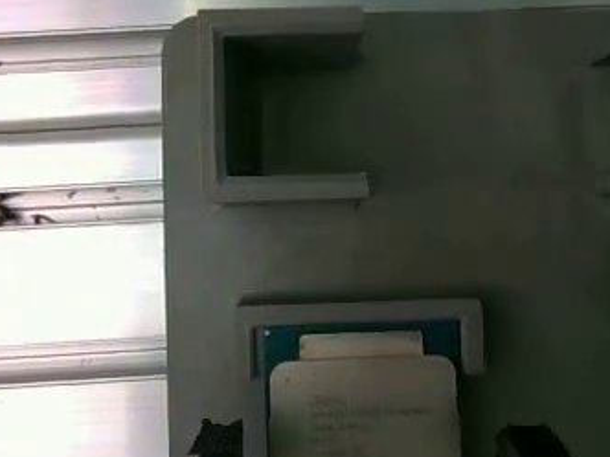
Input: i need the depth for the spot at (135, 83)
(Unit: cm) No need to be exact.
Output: 19 cm
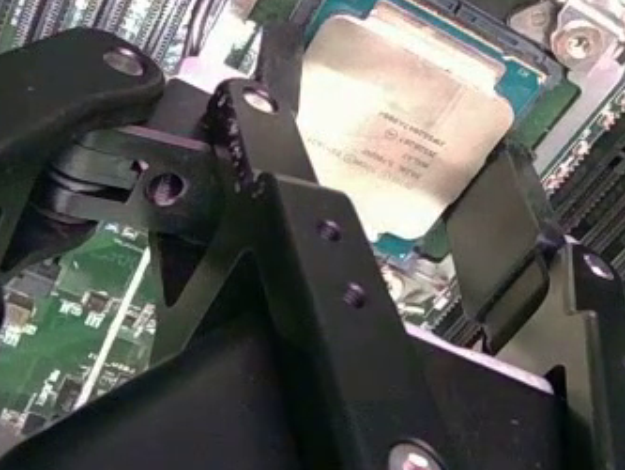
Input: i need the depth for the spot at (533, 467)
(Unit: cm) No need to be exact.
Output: 8 cm
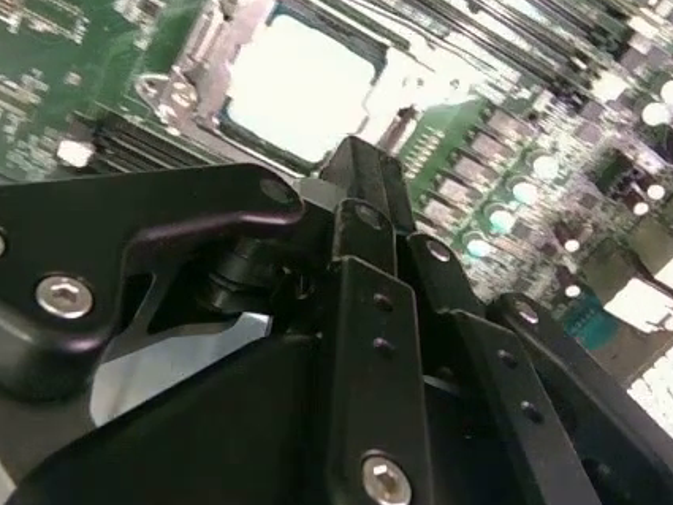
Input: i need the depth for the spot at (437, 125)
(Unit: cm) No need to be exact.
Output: 23 cm
